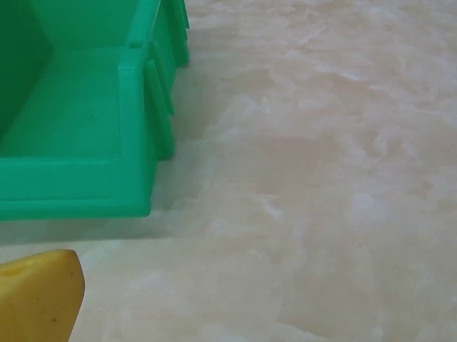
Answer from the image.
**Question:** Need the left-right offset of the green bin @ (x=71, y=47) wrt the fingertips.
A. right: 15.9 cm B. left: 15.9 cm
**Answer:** B.

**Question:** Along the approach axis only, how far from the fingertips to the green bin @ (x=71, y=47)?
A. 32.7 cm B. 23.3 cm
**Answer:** B.

